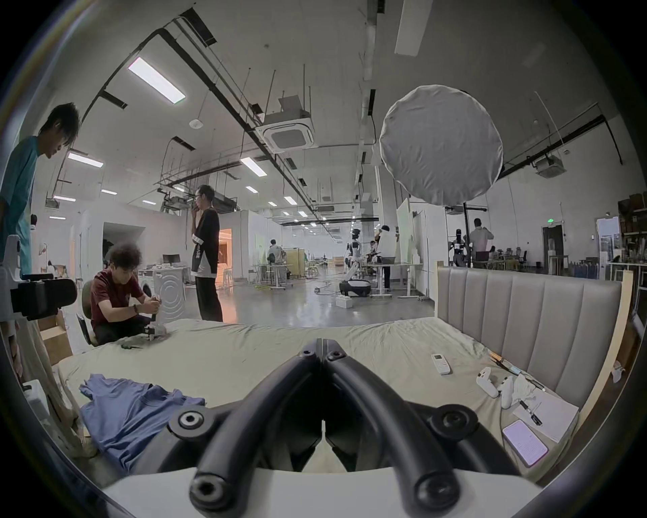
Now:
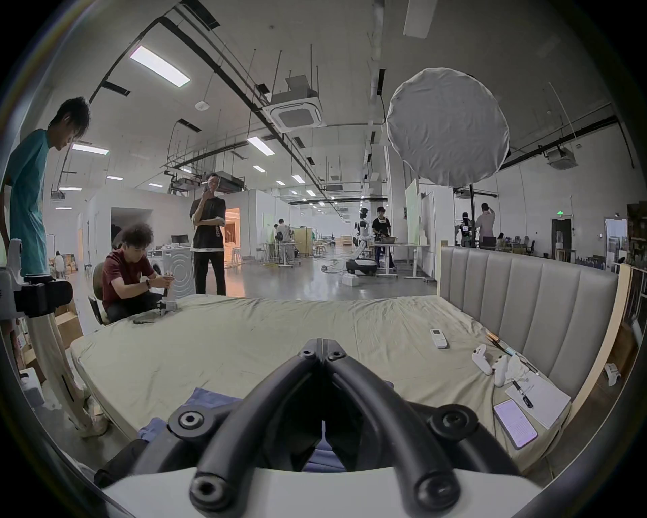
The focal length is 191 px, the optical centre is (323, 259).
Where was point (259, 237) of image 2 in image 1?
[251, 258]
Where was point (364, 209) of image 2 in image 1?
[356, 230]
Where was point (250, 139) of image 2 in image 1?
[242, 159]
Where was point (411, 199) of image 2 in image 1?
[402, 218]
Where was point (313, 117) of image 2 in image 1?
[305, 138]
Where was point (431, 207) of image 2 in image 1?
[423, 226]
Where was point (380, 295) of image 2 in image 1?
[375, 317]
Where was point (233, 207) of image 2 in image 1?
[225, 227]
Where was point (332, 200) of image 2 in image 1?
[324, 221]
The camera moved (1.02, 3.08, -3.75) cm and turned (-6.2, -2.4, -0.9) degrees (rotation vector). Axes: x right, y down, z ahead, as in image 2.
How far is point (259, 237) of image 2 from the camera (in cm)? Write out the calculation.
Match in image 1: (251, 258)
Lens distortion: small
Corrected for the turn = (251, 258) rotated by (6.2, 2.4, 0.9) degrees = (260, 236)
Shift in x = 260 − 259 = 1 px, too small to triangulate
Depth ≈ 729.2 cm
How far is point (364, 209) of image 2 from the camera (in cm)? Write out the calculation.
Match in image 1: (356, 230)
Lens distortion: small
Corrected for the turn = (356, 230) rotated by (6.2, 2.4, 0.9) degrees = (366, 209)
Shift in x = 366 − 364 = 2 px, too small to triangulate
Depth ≈ 438.2 cm
